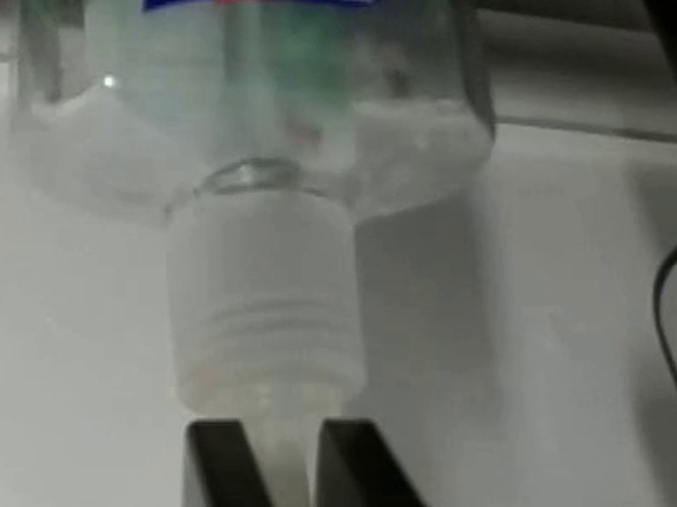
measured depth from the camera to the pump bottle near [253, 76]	7 inches
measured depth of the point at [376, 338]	16 inches
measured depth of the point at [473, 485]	16 inches
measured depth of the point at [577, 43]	19 inches
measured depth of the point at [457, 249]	17 inches
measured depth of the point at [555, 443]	16 inches
